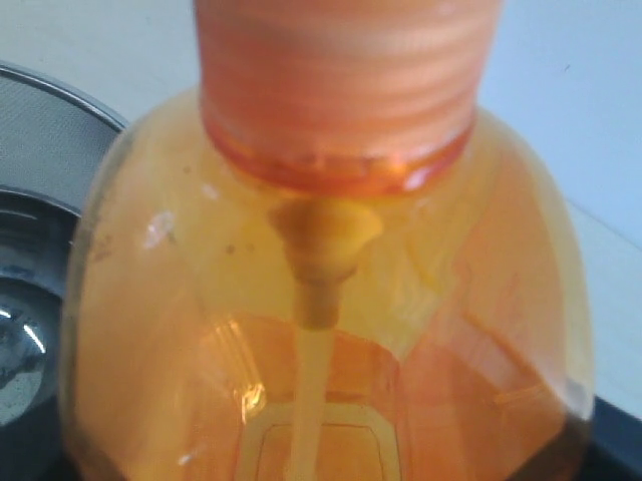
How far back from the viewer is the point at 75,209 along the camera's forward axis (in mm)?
220

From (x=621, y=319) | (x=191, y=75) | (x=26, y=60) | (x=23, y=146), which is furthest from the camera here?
(x=621, y=319)

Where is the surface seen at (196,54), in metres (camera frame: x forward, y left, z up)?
(0.387, 0.096, 0.128)

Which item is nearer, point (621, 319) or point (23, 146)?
point (23, 146)

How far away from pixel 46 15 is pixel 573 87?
0.389 meters

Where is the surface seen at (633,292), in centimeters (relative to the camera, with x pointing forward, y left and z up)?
(46.2, -29.1, -6.8)

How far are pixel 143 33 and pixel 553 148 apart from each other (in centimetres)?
34.6

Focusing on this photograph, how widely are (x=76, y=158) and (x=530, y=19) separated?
0.322 meters

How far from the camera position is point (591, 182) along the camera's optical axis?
1.436 ft

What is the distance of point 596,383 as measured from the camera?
1.263ft

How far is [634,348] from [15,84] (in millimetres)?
481

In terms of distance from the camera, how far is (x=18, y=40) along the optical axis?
0.324 meters

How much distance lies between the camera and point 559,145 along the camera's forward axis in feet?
1.396

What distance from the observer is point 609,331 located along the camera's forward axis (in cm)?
42.2

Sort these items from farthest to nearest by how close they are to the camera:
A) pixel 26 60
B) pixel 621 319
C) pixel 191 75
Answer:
1. pixel 621 319
2. pixel 191 75
3. pixel 26 60

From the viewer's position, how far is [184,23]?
39.4 cm

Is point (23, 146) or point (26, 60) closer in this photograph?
point (23, 146)

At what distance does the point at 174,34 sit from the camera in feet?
1.262

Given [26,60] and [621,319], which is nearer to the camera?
[26,60]

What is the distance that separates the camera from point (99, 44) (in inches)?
13.80

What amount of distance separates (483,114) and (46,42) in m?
0.338

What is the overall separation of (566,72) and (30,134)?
0.363m

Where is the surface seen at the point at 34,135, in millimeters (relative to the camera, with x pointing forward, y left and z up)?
(219, 125, 37)
